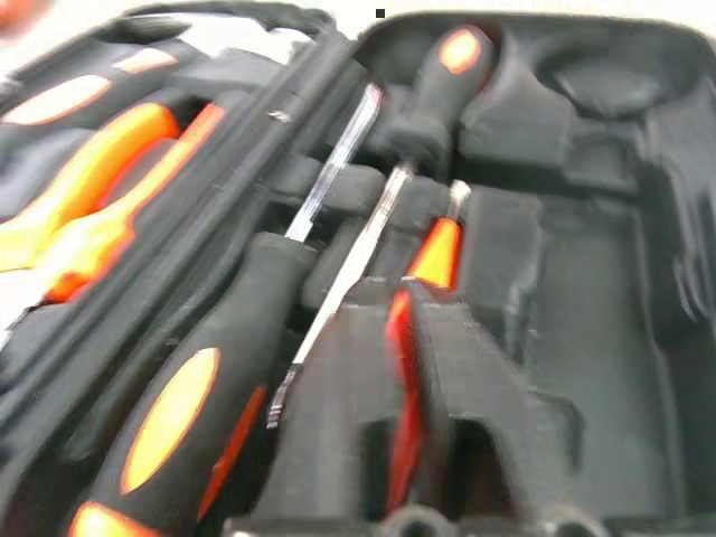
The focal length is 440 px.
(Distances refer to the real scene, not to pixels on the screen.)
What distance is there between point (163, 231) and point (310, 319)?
47 millimetres

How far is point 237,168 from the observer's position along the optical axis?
0.14 m

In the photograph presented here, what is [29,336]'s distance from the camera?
10.4cm

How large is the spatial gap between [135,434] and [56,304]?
4.7 cm

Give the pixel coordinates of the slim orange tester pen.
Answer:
(405, 379)

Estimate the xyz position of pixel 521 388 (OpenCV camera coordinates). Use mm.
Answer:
(35, 25, 94)

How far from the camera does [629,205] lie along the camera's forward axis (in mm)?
135

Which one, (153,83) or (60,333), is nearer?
(60,333)

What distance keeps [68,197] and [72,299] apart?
5.0cm

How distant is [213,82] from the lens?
0.604ft

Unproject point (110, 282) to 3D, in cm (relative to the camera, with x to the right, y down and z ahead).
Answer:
(-6.3, 0.3, 11.1)

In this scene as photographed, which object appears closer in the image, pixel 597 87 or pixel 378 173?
pixel 378 173

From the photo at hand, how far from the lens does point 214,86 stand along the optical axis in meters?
0.18

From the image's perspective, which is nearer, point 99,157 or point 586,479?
point 586,479

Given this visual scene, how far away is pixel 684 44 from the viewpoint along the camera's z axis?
162mm

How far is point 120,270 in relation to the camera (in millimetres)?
114

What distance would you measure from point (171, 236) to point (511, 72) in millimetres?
135

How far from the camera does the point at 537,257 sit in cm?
11.2
